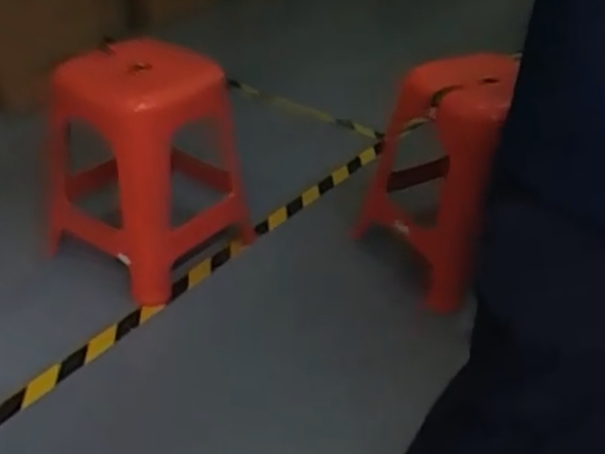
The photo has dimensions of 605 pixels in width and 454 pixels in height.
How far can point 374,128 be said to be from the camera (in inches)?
82.52

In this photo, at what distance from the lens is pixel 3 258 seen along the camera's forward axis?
1628 millimetres

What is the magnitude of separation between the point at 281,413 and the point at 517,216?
37.36 inches

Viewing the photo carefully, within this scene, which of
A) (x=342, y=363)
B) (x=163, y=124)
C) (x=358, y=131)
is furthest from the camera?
(x=358, y=131)

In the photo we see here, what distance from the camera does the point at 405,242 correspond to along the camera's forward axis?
1637 mm

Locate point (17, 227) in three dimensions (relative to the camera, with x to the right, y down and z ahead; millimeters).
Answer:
(-643, 1, 1643)

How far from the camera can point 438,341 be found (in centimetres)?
140.8

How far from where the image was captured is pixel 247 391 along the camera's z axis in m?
1.458

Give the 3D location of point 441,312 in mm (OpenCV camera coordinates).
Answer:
(280, 173, 1474)

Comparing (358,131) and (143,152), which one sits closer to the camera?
(143,152)

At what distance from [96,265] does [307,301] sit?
0.472 m

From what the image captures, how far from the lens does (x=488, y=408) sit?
68.6 centimetres

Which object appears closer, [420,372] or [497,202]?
[497,202]

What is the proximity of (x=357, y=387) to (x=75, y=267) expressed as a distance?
2.204 ft

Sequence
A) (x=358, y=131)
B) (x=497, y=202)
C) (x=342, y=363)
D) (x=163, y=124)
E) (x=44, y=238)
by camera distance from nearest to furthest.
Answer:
(x=497, y=202)
(x=163, y=124)
(x=342, y=363)
(x=44, y=238)
(x=358, y=131)

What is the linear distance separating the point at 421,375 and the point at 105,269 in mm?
706

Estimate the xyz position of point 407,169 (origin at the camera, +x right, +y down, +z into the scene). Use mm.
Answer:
(251, -137, 1749)

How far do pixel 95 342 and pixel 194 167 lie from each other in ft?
1.500

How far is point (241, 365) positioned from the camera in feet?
4.869

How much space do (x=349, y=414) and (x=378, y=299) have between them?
0.895ft

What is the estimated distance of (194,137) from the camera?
156.0cm

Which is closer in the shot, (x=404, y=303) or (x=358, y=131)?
(x=404, y=303)

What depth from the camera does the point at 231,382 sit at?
4.806 ft
